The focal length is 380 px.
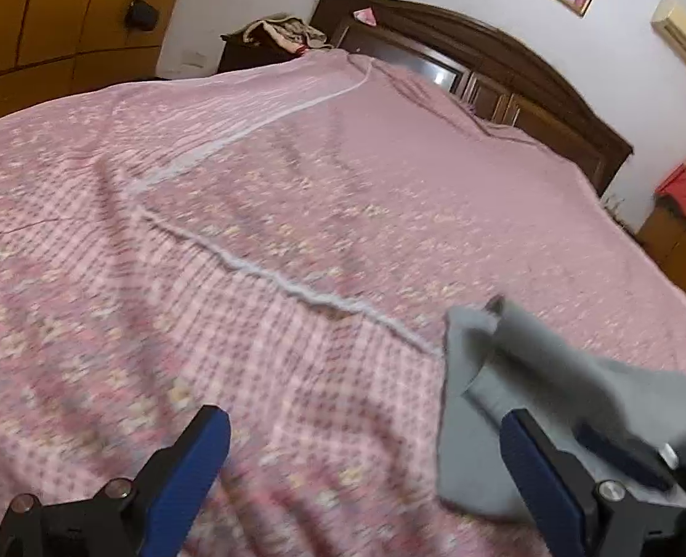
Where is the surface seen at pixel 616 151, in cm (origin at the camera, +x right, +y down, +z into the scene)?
(206.5, -103.5, 222.0)

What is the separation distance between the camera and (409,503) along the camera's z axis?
6.09 inches

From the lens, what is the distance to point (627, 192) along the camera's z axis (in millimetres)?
2374

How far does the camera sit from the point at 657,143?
6.972 feet

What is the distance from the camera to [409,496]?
0.517ft

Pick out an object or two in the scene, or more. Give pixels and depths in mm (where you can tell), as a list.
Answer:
- pink bed [268, 231]
- dark headboard [502, 66]: 1984 mm
- grey pants [552, 380]

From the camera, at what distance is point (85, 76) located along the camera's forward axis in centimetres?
138.8

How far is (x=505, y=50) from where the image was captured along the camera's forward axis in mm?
1926

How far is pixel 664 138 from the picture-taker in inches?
82.21

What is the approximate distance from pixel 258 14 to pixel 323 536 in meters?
2.42

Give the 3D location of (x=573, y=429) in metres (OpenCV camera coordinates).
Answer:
(0.165, 0.106, 0.218)

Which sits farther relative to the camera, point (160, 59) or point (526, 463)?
point (160, 59)

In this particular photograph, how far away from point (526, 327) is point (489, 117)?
2.27m

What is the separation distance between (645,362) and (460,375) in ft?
1.18

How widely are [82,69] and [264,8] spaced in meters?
1.08

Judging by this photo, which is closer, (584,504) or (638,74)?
(584,504)

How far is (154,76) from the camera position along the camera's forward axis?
1.95m

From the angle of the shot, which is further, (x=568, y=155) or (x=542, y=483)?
(x=568, y=155)
